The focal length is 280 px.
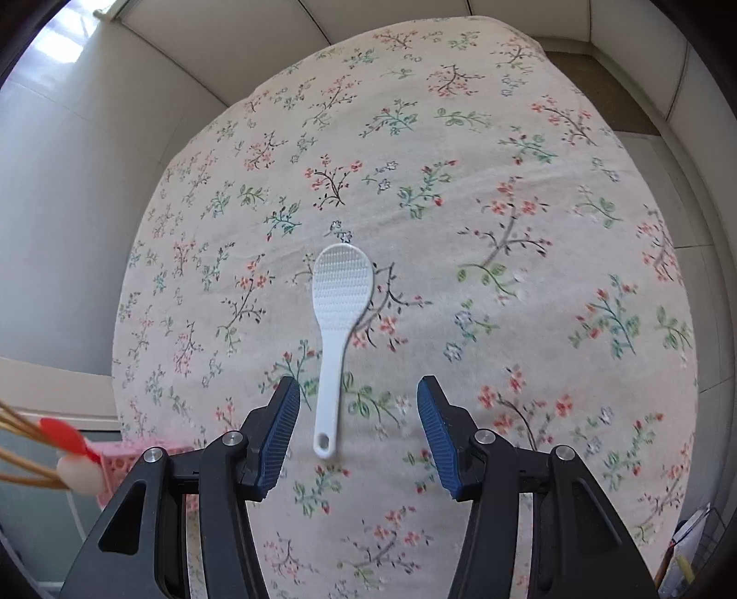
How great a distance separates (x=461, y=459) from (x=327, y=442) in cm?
11.6

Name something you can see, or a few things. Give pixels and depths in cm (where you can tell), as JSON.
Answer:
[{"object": "pink basket", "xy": [134, 454]}, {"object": "floral tablecloth", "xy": [507, 231], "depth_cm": 14.7}, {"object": "red spoon", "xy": [62, 436]}]

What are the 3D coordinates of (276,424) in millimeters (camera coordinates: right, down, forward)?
(-28, 37, 86)

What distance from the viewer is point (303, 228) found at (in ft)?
0.687

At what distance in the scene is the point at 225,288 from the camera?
9.19 inches

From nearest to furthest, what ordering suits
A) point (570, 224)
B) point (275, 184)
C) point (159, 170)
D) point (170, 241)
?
point (570, 224) < point (275, 184) < point (170, 241) < point (159, 170)

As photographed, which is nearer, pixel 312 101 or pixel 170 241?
pixel 312 101

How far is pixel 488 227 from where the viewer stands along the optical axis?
0.500ft

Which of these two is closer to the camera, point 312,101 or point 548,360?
point 548,360

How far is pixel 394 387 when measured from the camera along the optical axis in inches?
6.13

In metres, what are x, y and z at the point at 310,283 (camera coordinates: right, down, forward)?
(-0.035, -0.020, 0.197)

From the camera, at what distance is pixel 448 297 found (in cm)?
15.5

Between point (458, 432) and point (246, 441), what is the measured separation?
6.4cm

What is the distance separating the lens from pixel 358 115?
0.693ft

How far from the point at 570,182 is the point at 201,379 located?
32.8cm

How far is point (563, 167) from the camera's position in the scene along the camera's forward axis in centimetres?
13.5

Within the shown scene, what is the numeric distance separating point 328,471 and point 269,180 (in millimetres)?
249

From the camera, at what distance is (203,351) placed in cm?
23.0
